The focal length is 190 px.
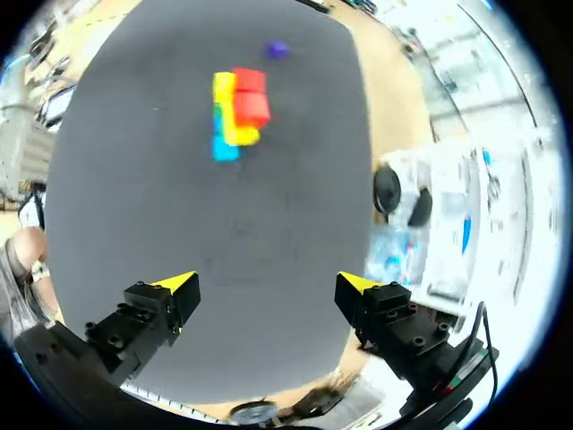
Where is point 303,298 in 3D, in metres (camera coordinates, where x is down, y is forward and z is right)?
(0.169, 0.328, 0.054)

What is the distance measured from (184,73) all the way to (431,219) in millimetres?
1525

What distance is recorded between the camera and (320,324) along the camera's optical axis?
348 mm

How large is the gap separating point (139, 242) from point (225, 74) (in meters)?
0.257

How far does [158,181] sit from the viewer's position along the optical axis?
0.771ft

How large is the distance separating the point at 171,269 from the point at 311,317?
27.9 centimetres

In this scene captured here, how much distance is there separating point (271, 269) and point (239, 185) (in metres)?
0.144

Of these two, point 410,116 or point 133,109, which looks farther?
point 410,116

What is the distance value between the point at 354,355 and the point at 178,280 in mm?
2131

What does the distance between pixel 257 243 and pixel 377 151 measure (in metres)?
1.531

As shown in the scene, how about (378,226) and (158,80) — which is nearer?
(158,80)

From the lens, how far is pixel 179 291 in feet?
0.259

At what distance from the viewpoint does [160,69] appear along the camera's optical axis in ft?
0.716

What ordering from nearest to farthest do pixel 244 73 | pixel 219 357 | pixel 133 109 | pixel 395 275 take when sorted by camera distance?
pixel 244 73 → pixel 133 109 → pixel 219 357 → pixel 395 275

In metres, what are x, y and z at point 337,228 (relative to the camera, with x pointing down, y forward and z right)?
(0.038, 0.350, 0.120)

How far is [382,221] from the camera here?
49.98 inches

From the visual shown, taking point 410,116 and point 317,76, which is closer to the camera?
point 317,76

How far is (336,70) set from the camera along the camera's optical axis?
13.87 inches

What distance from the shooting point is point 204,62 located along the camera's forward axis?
0.811ft

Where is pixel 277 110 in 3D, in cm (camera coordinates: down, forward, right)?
(-17.2, 30.0, 0.3)

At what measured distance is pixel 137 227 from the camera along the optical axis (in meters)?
0.223

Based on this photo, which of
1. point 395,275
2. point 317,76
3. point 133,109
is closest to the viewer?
point 133,109

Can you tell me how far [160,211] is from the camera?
0.237 meters
